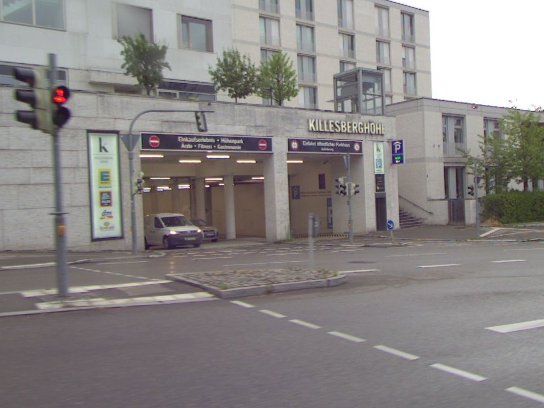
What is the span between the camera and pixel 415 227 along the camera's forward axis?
33248 millimetres

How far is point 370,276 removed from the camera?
10.6 m

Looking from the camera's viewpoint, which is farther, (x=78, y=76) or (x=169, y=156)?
(x=169, y=156)

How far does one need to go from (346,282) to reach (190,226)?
57.3 feet

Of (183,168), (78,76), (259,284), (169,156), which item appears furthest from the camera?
(183,168)

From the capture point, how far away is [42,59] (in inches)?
292

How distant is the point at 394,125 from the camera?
37984 millimetres

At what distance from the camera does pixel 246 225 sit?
46249 mm

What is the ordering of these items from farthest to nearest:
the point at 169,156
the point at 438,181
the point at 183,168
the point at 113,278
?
the point at 438,181 > the point at 183,168 > the point at 169,156 > the point at 113,278

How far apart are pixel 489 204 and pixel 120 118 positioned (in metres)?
23.3

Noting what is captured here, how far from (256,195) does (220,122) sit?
18467mm

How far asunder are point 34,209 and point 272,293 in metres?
16.3

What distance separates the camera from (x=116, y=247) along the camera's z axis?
76.4 ft

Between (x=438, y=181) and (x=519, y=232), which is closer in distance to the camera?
(x=519, y=232)

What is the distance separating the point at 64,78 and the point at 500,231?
81.9 ft

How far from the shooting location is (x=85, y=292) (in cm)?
807

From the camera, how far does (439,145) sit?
37.4m

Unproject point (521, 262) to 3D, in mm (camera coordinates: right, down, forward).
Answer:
(6695, 1500, 14092)

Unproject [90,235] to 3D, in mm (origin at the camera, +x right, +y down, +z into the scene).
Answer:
(-7792, 1296, 22668)

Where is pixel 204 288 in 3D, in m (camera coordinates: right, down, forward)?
(-1.04, 1.25, 8.10)

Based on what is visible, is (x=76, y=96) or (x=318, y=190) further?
(x=318, y=190)

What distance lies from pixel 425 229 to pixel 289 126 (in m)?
10.6

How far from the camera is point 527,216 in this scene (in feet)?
115
